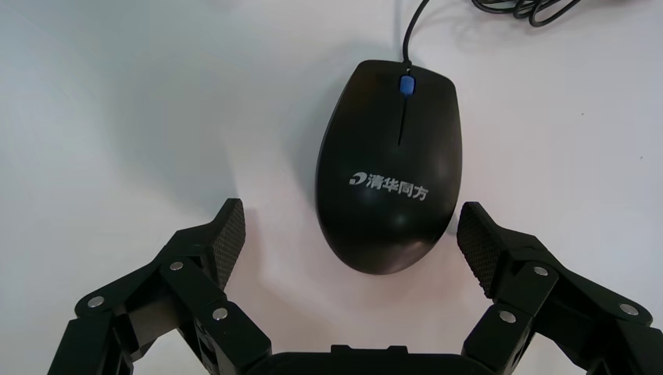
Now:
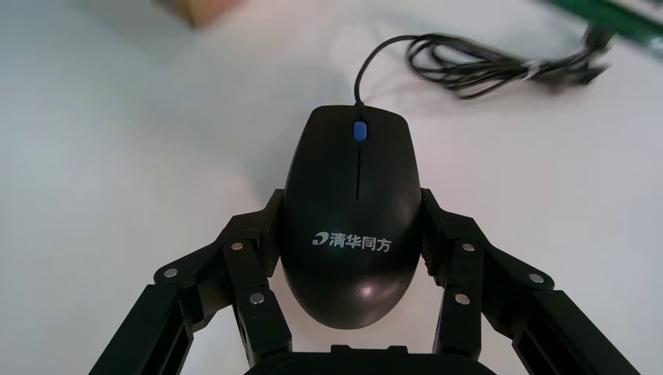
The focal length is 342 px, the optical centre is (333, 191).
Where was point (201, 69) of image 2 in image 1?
out of view
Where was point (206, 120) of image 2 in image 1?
[225, 26]
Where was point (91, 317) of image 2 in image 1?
[111, 217]
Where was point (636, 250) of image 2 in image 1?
out of view
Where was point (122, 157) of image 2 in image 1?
[137, 61]
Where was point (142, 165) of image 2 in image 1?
[159, 69]
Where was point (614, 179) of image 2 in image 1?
out of view
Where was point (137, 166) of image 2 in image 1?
[153, 70]
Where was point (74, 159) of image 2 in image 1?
[87, 62]
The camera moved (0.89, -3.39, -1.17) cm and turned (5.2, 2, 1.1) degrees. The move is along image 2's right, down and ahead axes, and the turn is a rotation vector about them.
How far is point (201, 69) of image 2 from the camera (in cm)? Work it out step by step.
In image 1: out of view, so can't triangulate
Depth by eye ≈ 24.3 cm
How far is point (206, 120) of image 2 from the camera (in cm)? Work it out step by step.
In image 1: (225, 26)
Lens distortion: small
Without the rotation = (225, 26) rotated by (-5.2, -2, -1.1) degrees = (213, 63)
Disparity in y = 63 - 120 = -57 px
Pixels from centre = 63 - 191 = -128 px
Depth = (focal length · move down - pixels from centre · move ahead) / disparity = (342 · (-3.39) - (-128) · (-1.17)) / (-57) = (-1159.38 - 149.76) / (-57) = -1309.14 / (-57) = 23.0 cm
